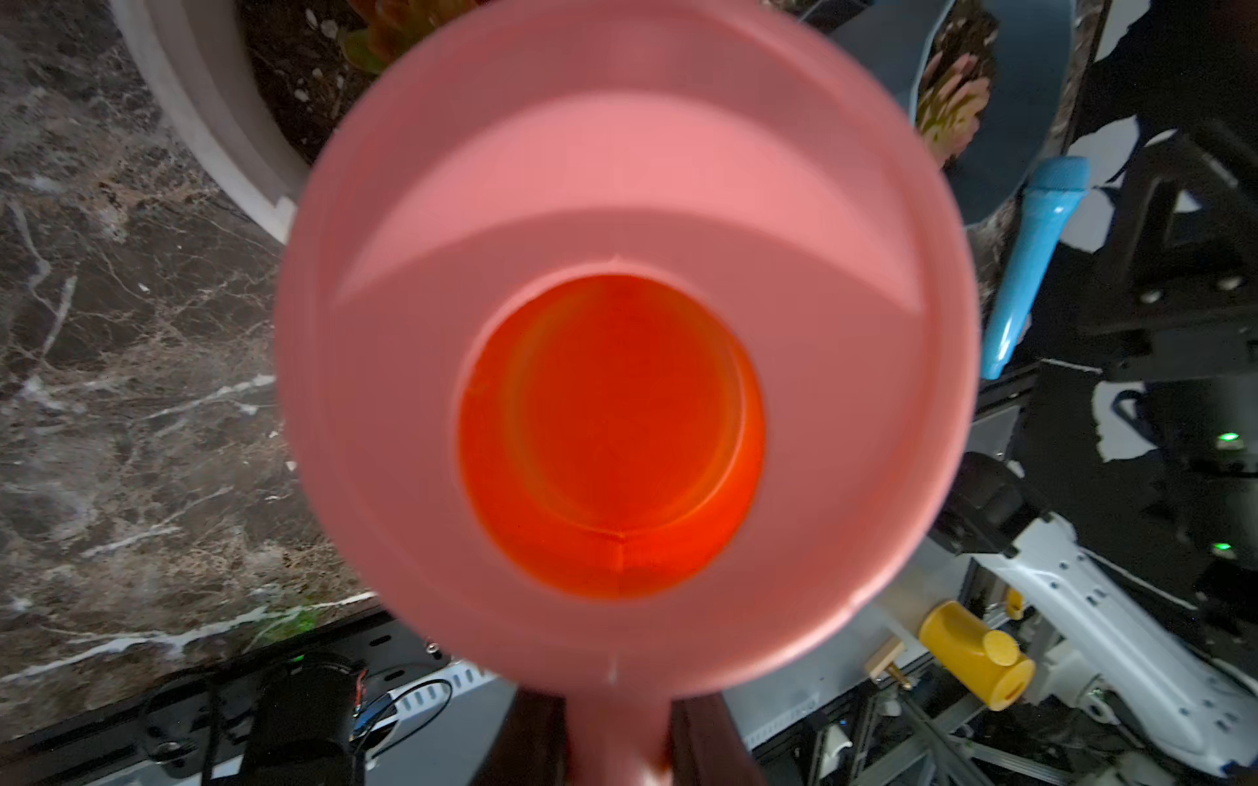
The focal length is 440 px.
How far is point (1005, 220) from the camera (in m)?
0.485
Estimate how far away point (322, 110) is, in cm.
16.5
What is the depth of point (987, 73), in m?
0.287
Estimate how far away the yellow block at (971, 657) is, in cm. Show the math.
Actual span ≈ 9.4 cm
Opposite edges: (955, 676), (996, 631)
Span in the image = √((996 − 955)² + (676 − 631)²) = 61 px
Depth = focal length × actual span ÷ span in the image = 440 × 9.4 ÷ 61 = 67.8 cm
